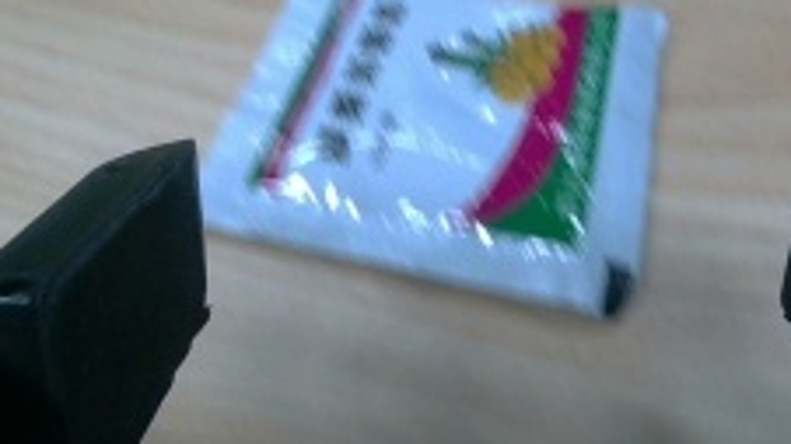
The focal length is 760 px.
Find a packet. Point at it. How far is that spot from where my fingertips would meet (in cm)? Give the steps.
Where the fingertips would meet: at (479, 197), depth: about 11.2 cm
Packet: at (432, 148), depth: about 14.5 cm
Ahead = object depth - fingertip depth = 14.5 - 11.2 = 3.3 cm
Right of the fingertips: about -0.6 cm
Down from the fingertips: about -0.7 cm
Straight-line distance = sqrt(ahead^2 + right^2 + down^2) = sqrt(3.3^2 + (-0.6)^2 + (-0.7)^2) = 3.4 cm
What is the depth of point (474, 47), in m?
0.159
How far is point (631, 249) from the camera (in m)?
0.134
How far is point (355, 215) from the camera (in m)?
0.141
